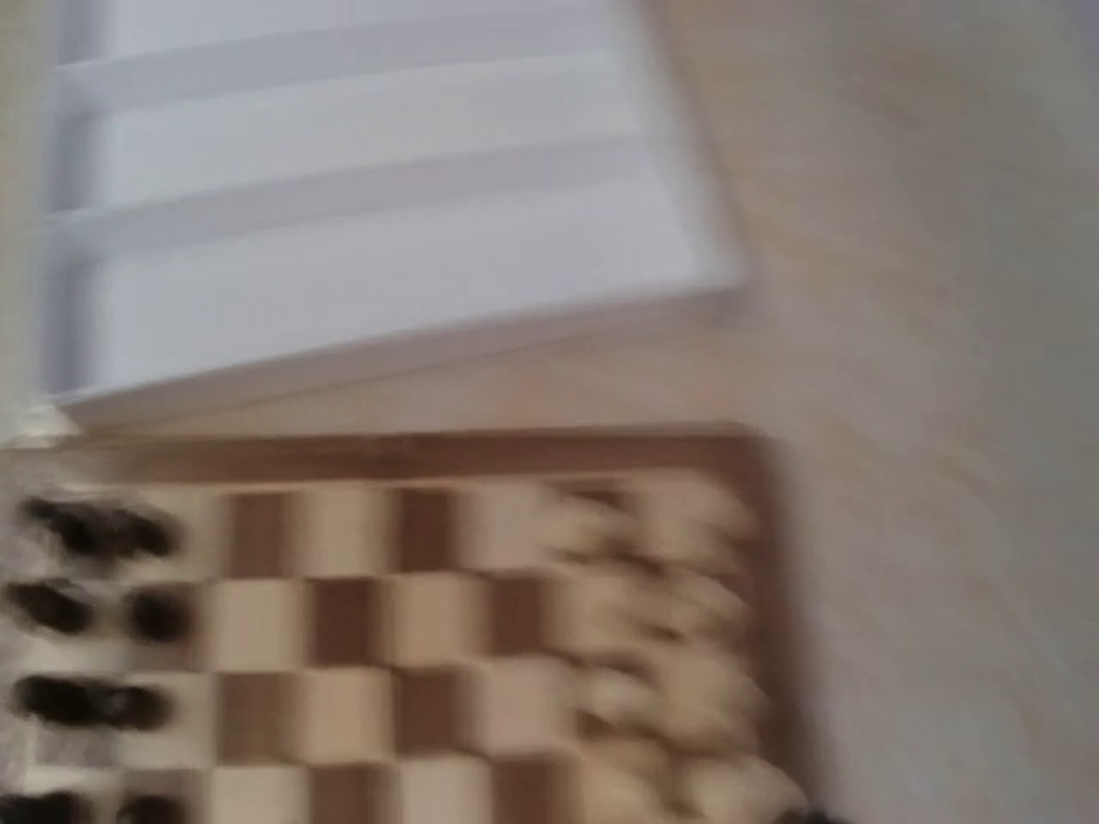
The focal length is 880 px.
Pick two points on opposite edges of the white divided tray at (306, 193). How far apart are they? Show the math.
Real size ≈ 30.3 cm
Edge pixels: (47, 212), (722, 212)
Size in the image = 722 - 47 = 675 px
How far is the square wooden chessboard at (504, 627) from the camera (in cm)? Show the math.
Real size ≈ 24.0 cm
Edge pixels: (98, 627), (790, 627)
Size in the image = 790 - 98 = 692 px
Depth = focal length * real size / size in the image = 880 * 24.0 / 692 = 30.5 cm
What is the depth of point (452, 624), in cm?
28.6
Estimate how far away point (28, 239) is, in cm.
34.2
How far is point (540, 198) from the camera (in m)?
0.384
